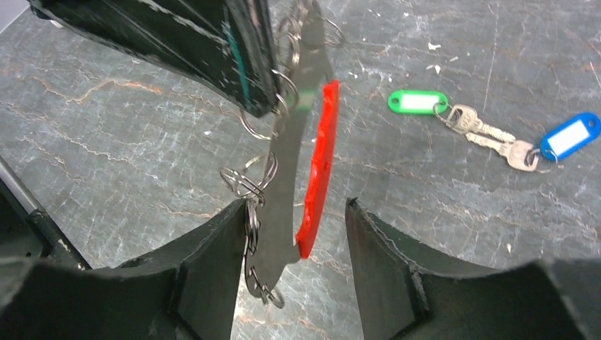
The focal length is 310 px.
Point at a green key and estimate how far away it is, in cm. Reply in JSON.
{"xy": [409, 102], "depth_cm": 26.4}
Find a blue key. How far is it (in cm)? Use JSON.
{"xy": [577, 132], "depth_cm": 22.7}
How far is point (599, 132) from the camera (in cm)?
22.7
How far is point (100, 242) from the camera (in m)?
0.281
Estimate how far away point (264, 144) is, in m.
0.282
